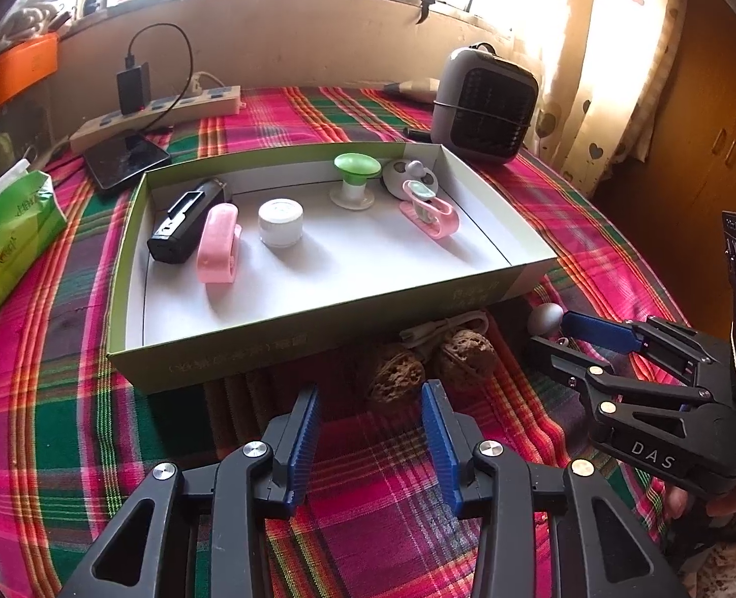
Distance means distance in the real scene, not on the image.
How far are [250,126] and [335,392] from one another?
31.1 cm

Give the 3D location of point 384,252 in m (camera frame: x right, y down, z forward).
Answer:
(0.010, -0.029, 0.195)

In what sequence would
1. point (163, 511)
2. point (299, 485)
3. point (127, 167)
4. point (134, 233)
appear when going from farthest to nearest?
point (127, 167) > point (134, 233) > point (299, 485) > point (163, 511)

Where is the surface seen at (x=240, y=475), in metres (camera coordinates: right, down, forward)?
(-0.032, 0.044, 0.065)

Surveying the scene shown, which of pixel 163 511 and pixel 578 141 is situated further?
pixel 578 141

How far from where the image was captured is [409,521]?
0.102 metres

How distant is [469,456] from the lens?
0.074m

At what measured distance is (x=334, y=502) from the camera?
0.339ft

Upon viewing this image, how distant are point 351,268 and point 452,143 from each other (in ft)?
0.728

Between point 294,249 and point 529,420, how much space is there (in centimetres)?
16.4

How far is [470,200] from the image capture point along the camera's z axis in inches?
9.27

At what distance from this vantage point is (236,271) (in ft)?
0.540

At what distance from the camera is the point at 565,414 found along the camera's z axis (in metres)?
0.142

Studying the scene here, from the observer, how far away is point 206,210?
16.8 centimetres

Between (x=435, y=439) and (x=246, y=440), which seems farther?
(x=246, y=440)

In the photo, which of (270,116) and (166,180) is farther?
(270,116)

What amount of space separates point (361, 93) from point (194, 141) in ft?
1.080

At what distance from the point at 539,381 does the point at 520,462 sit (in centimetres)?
10.5

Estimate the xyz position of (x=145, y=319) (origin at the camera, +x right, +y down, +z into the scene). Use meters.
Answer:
(-0.115, 0.010, 0.133)

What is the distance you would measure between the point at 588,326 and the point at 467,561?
154 millimetres

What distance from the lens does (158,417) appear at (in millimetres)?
108

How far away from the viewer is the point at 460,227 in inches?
8.99

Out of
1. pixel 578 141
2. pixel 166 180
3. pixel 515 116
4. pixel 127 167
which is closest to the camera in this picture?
pixel 166 180
